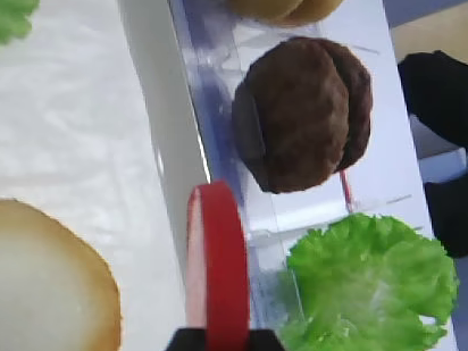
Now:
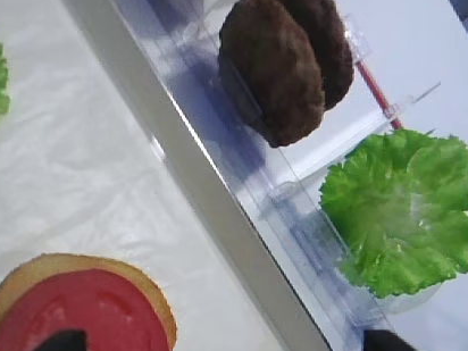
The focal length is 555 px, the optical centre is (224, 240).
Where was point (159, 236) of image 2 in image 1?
[130, 234]
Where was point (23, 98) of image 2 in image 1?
[43, 34]
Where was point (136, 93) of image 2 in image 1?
[155, 82]
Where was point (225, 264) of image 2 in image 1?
[183, 288]
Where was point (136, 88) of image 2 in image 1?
[157, 77]
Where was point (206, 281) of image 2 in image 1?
[160, 299]
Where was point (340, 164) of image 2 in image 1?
[320, 230]
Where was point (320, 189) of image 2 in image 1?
[291, 249]
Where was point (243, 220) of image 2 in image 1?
hidden
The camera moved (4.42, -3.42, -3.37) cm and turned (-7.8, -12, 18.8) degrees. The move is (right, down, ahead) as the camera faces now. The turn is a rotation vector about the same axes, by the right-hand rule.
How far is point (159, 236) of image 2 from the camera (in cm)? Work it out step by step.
Match in image 1: (130, 234)
Lens distortion: small
Corrected for the turn = (130, 234) rotated by (7.8, 12, -18.8) degrees = (236, 171)
Parallax in x = 236 - 159 = 77 px
Pixels from centre = 236 - 224 = 12 px
Depth = (focal length * move right - pixels from centre * move ahead) / parallax = (555 * 4.42 - 12 * (-3.37)) / 77 = (2453.1 - (-40.44)) / 77 = 2493.54 / 77 = 32.4 cm
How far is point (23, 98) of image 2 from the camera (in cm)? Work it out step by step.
Match in image 1: (43, 34)
Lens distortion: small
Corrected for the turn = (43, 34) rotated by (7.8, 12, -18.8) degrees = (90, 11)
Parallax in y = 11 - 98 = -87 px
Pixels from centre = 11 - 240 = -229 px
Depth = (focal length * move down - pixels from centre * move ahead) / parallax = (555 * (-3.42) - (-229) * (-3.37)) / (-87) = (-1898.1 - 771.73) / (-87) = -2669.83 / (-87) = 30.7 cm
